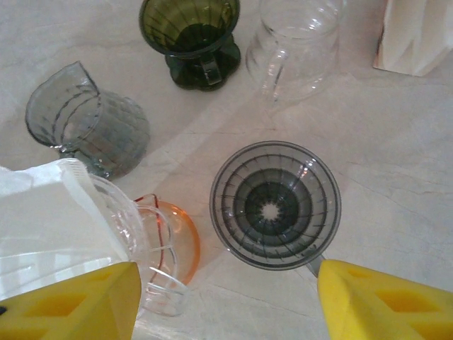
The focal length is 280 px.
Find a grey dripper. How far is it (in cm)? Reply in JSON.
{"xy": [276, 205], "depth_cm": 30.4}
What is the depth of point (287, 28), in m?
0.35
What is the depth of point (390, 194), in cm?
29.4
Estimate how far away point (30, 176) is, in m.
0.15
